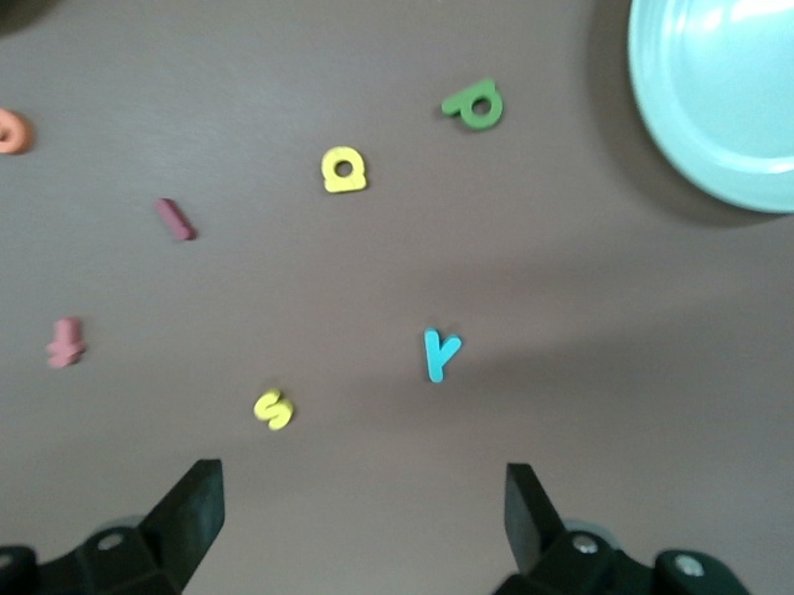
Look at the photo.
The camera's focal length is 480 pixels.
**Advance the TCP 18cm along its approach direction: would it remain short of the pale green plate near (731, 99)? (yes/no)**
no

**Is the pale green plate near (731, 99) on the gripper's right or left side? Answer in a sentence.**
To line up with the pale green plate near (731, 99), the gripper must shift right.

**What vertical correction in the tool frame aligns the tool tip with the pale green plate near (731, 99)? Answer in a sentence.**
In the end effector frame, the vertical misalignment between the approach axis and the pale green plate near (731, 99) is 16.1cm up.

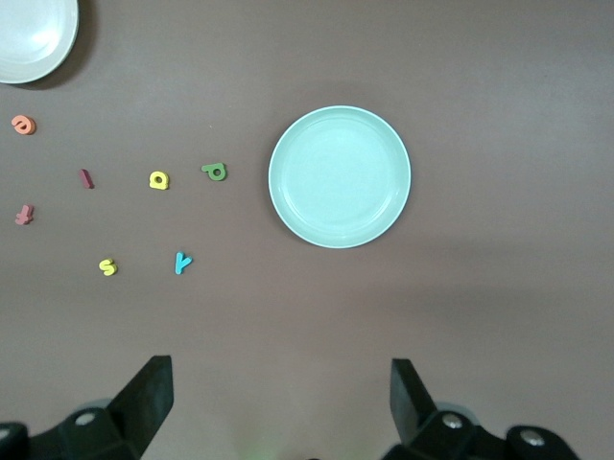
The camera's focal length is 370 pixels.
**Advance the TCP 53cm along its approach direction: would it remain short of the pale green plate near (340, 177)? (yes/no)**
no

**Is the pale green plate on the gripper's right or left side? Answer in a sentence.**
To line up with the pale green plate, the gripper must shift right.

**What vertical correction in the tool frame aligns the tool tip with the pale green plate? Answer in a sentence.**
In the end effector frame, the vertical misalignment between the approach axis and the pale green plate is 9.3cm up.

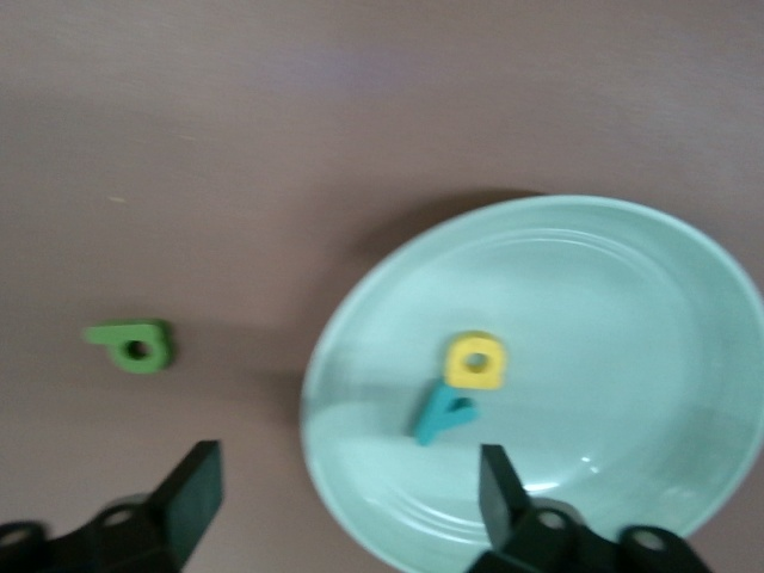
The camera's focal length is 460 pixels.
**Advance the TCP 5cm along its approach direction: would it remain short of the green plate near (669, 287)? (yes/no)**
no

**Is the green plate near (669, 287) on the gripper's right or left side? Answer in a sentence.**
To line up with the green plate near (669, 287), the gripper must shift right.

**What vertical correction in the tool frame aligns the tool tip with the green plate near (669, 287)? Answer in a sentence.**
In the end effector frame, the vertical misalignment between the approach axis and the green plate near (669, 287) is 5.6cm up.

